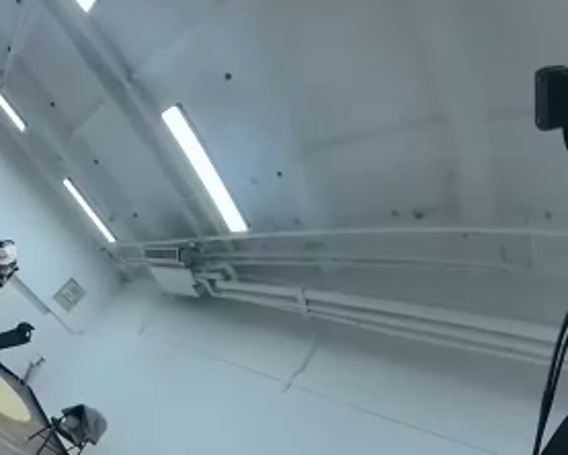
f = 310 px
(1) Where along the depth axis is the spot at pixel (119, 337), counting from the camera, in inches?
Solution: 189.0in
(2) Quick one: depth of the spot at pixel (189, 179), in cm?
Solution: 422.4cm
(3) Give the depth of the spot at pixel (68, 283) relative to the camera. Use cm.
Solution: 544.6cm
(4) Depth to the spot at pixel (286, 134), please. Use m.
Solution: 3.576m
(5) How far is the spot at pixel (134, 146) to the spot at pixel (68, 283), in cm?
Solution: 355.0cm
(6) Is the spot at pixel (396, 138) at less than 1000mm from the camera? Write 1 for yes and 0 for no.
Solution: 0
